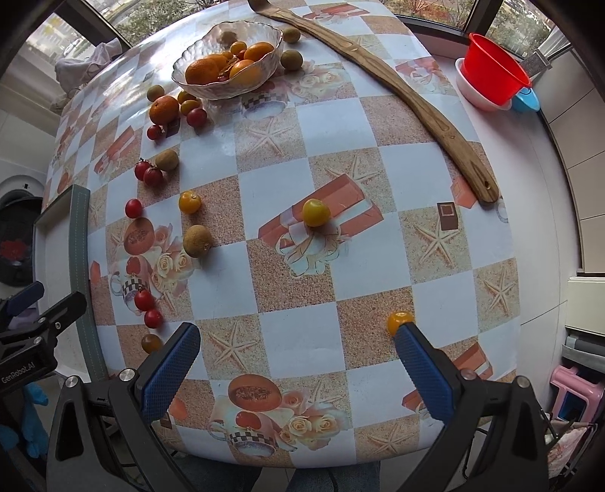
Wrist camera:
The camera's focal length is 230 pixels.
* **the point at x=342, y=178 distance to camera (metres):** 0.190
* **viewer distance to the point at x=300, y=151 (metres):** 0.195
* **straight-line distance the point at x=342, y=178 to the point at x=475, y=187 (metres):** 0.131
